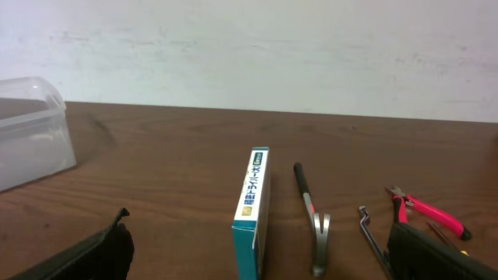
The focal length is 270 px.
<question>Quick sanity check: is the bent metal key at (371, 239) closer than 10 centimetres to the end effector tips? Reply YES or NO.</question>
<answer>NO</answer>
